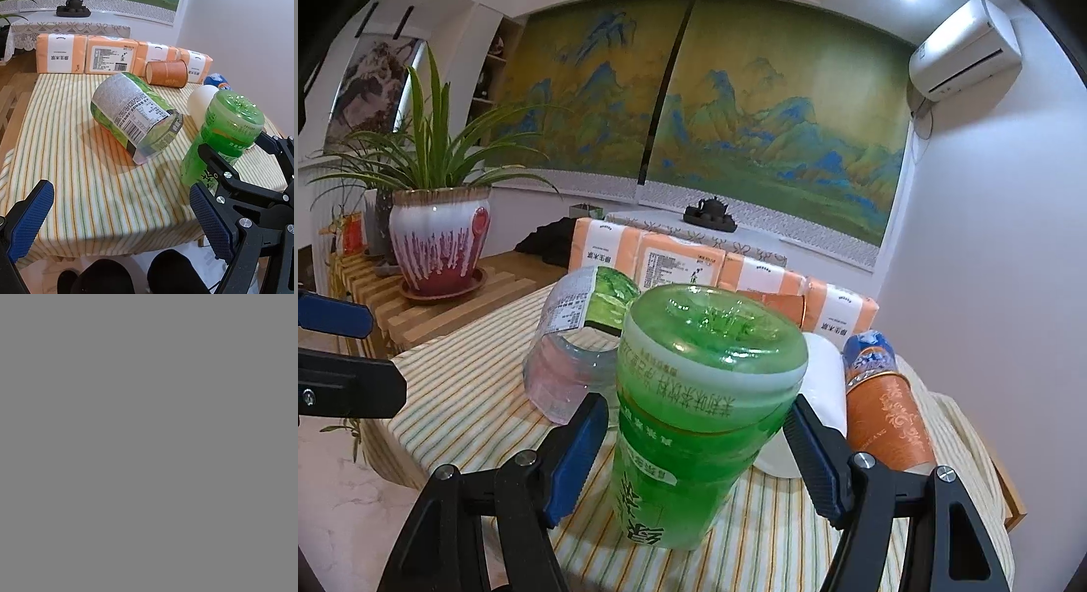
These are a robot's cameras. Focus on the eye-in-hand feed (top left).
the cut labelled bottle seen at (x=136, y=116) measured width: 7.0 cm.
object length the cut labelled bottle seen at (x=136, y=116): 12.2 cm.
